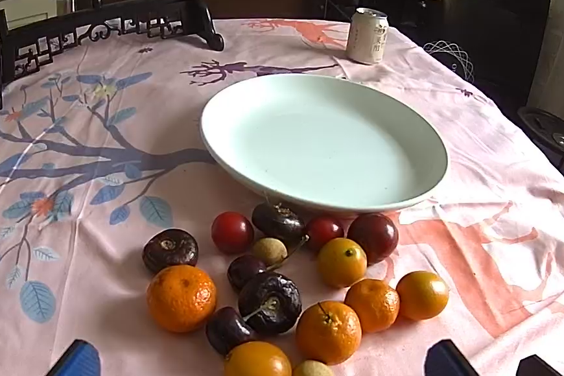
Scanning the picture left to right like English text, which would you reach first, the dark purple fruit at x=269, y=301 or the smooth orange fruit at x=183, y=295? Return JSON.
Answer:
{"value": "the smooth orange fruit"}
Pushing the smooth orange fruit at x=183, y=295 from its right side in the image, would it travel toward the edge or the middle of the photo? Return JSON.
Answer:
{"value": "the edge"}
